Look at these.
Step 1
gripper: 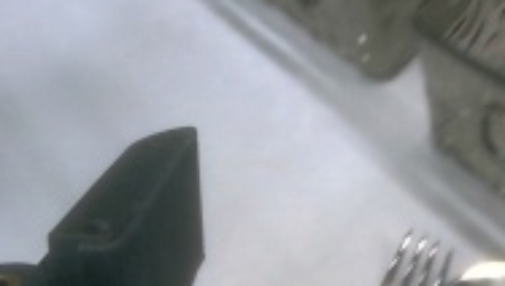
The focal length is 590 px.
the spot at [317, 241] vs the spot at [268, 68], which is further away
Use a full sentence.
Comparing how far the spot at [317, 241] and the spot at [268, 68] are from the camera, the farther is the spot at [268, 68].
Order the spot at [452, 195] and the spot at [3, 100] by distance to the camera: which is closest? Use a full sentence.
Between the spot at [452, 195] and the spot at [3, 100], the one closer to the camera is the spot at [452, 195].
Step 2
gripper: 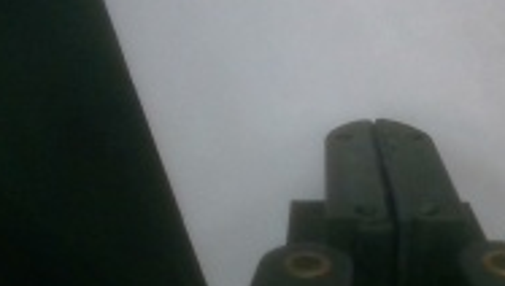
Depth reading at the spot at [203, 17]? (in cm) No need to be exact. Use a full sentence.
The estimated depth of the spot at [203, 17] from the camera is 13 centimeters.
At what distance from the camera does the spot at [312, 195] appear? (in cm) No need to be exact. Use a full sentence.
The spot at [312, 195] lies at roughly 11 centimeters from the camera.
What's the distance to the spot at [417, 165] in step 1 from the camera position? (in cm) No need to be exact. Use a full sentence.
The depth of the spot at [417, 165] in step 1 is 24 centimeters.
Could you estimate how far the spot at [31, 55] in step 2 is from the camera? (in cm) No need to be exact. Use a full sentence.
The spot at [31, 55] in step 2 appears at a camera distance of 21 centimeters.
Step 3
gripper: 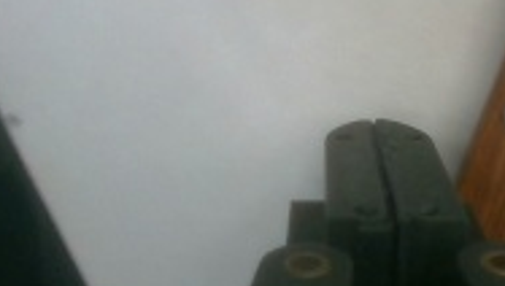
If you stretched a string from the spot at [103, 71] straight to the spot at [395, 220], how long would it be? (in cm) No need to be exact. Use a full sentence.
From the spot at [103, 71] to the spot at [395, 220] it is 8 centimeters.
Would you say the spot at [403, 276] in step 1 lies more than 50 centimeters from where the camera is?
no
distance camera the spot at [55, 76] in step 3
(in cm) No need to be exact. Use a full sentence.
Seen from the camera, the spot at [55, 76] in step 3 lies at a depth of 13 centimeters.
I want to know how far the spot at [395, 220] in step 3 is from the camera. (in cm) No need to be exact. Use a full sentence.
The camera is separated from the spot at [395, 220] in step 3 by 7 centimeters.
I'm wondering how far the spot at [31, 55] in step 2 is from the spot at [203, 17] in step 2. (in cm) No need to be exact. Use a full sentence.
The segment joining the spot at [203, 17] in step 2 and the spot at [31, 55] in step 2 has a length of 10 centimeters.
